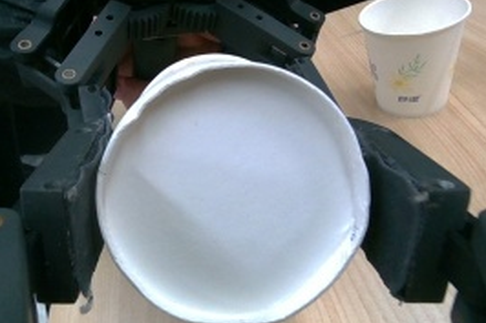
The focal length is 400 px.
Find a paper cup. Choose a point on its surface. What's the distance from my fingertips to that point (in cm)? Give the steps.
Where the fingertips would meet: at (223, 156), depth ≈ 11.2 cm
Paper cup: at (232, 177), depth ≈ 8.0 cm
Ahead = object depth − fingertip depth = 8.0 − 11.2 = -3.2 cm
Right of the fingertips ≈ -0.1 cm
Down from the fingertips ≈ 0.2 cm
Straight-line distance = √(ahead² + right² + down²) = √((-3.2)² + (-0.1)² + 0.2²) = 3.2 cm
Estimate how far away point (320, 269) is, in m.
0.080
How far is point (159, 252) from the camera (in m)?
0.080
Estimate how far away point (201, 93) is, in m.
0.078
